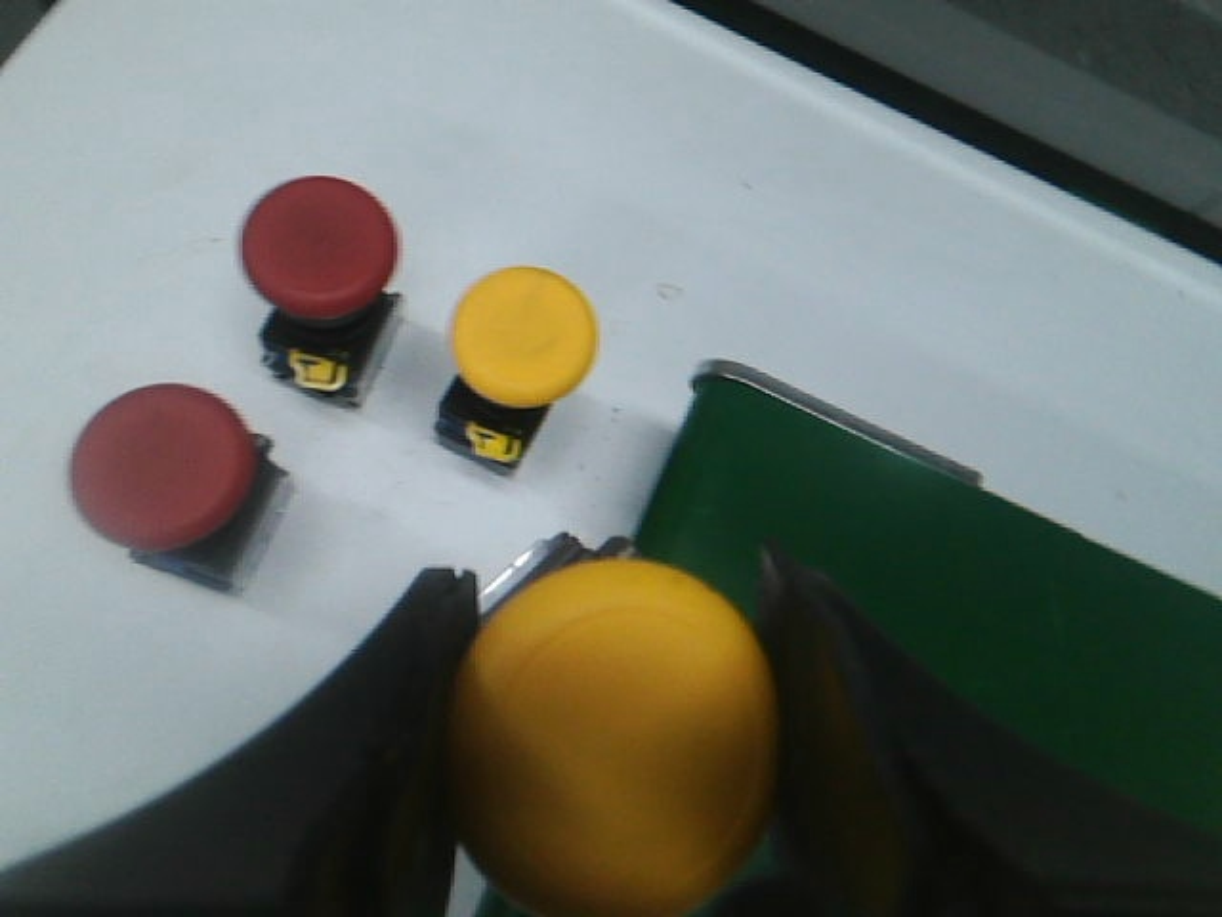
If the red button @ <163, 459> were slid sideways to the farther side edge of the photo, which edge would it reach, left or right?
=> right
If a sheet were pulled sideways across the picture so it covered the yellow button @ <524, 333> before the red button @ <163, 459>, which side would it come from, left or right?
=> right
